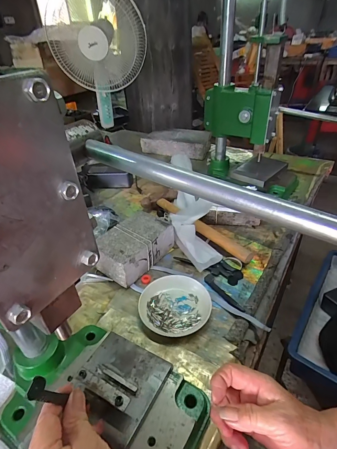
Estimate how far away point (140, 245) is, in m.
0.527
